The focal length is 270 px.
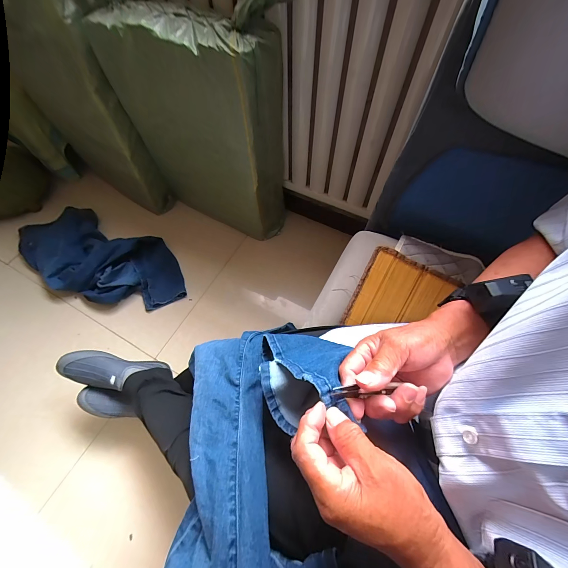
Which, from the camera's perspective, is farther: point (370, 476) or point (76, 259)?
point (76, 259)

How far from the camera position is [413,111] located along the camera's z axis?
0.659 meters

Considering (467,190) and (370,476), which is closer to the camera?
(370,476)

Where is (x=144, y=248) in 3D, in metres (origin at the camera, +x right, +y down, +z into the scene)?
(-0.572, -0.146, 1.092)

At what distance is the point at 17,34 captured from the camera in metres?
0.695

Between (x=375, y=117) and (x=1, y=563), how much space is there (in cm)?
131.8

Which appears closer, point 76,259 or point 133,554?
point 133,554

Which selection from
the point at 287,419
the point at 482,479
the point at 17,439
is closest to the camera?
the point at 482,479

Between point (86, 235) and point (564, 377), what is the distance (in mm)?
1395

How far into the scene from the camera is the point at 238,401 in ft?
1.368

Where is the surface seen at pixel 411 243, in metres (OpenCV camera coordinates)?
(0.282, -0.091, 0.591)

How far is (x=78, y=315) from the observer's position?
1.016m

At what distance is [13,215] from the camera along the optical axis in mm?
1248

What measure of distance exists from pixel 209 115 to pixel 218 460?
78.6 cm

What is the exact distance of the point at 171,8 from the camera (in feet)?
2.069

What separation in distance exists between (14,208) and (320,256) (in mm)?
1429

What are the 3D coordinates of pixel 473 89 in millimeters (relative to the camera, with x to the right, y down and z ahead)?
(247, -253, 346)

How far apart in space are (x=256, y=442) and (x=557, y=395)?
33.7cm

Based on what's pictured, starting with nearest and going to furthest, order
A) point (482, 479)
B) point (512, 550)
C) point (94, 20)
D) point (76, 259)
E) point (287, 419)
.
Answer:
point (512, 550) < point (482, 479) < point (287, 419) < point (94, 20) < point (76, 259)

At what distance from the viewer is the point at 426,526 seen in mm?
199

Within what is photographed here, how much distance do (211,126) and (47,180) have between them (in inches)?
41.65

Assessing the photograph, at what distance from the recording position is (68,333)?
98.9 cm

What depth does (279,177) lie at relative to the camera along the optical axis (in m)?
0.990
